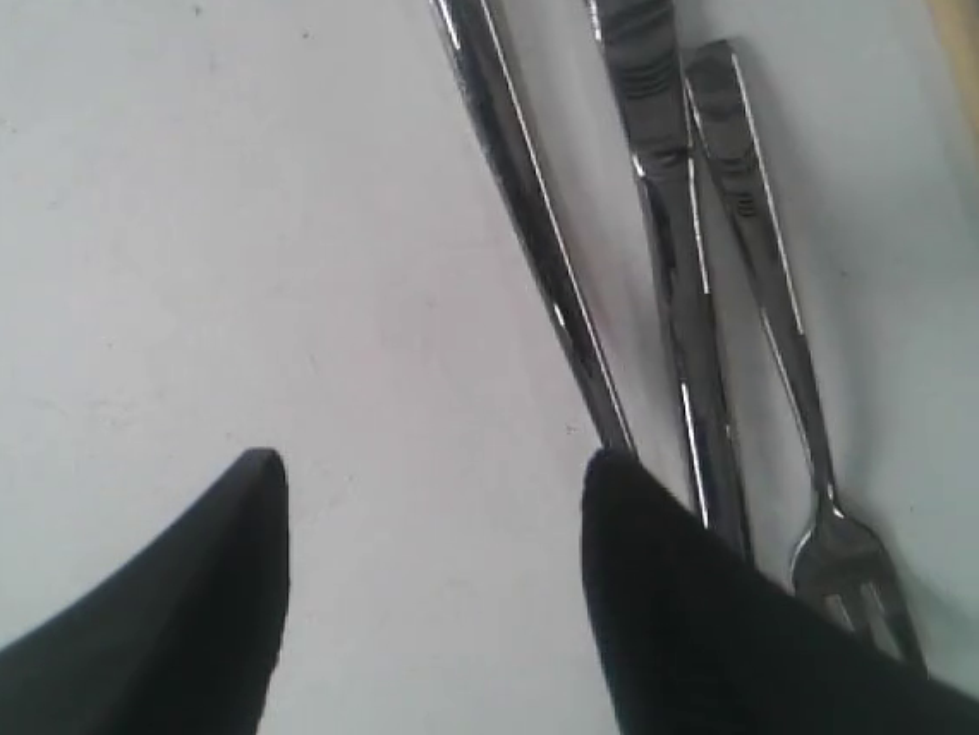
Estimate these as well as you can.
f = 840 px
From the camera's view, a person staring at the plain handle at column 522, row 186 hears 'look at the fork at column 775, row 304'. Which way do they turn, right or left?
[A] left
[B] right
B

From the camera's view, which side of the gripper, right or left, is the same side the fork at column 775, row 304 is on?
[A] left
[B] right
B

